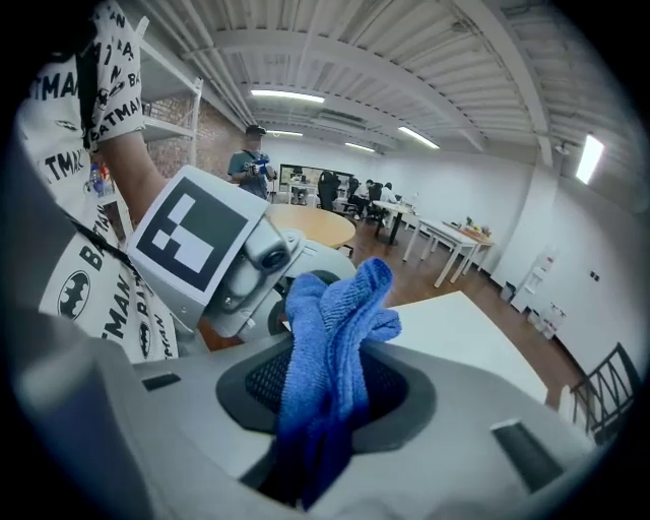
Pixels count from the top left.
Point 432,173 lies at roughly 11.5 feet from the camera.
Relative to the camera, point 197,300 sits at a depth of 0.2 feet.
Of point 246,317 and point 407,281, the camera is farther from point 407,281.
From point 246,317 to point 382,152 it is 22.6 feet.
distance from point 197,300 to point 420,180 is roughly 17.5 feet
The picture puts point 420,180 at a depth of 12.7 feet.
